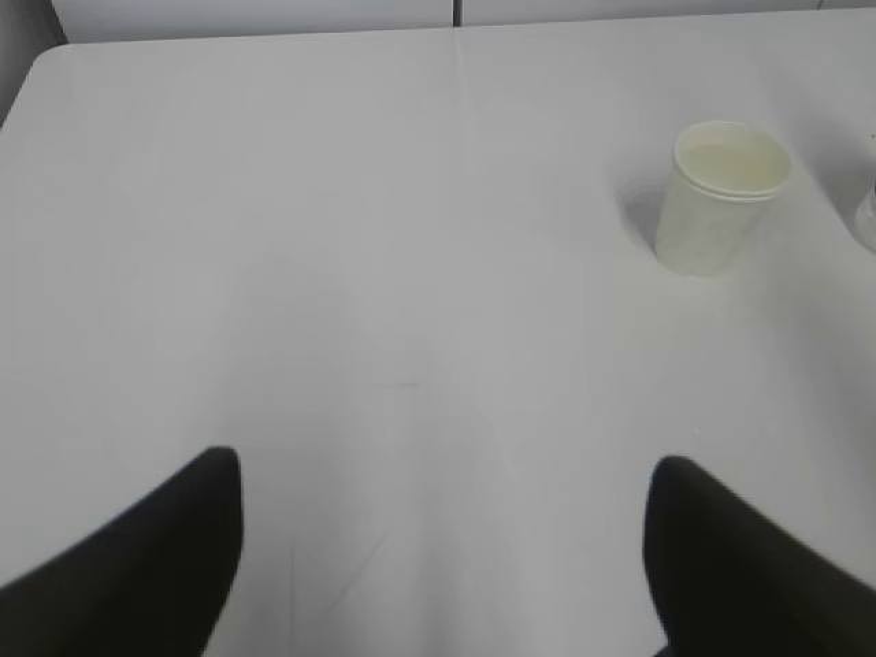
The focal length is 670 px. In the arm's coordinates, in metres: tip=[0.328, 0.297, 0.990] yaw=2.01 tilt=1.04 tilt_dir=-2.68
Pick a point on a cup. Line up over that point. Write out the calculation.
Cup: pixel (731, 170)
Going straight down, the gripper lands: below the image
Offset right in the image ≈ 0.167 m
Offset up in the image ≈ 0.268 m
Image right, in the arm's axes = (cos(yaw), sin(yaw)) = (cos(2.01), sin(2.01)) = (-0.425, 0.905)
Image up, in the arm's axes = (-sin(yaw), cos(yaw)) = (-0.905, -0.425)
Move = offset right · image right + offset up · image up = 0.167 · (-0.425, 0.905) + 0.268 · (-0.905, -0.425) = (-0.314, 0.037) m
Target = tip + move = (0.328, 0.297) + (-0.314, 0.037) = (0.014, 0.334) m
Distance to move = √((-0.314)² + 0.037²) = 0.316 m
Lined up before the move (within 0.02 m)? 0.316 ≥ 0.02, so no
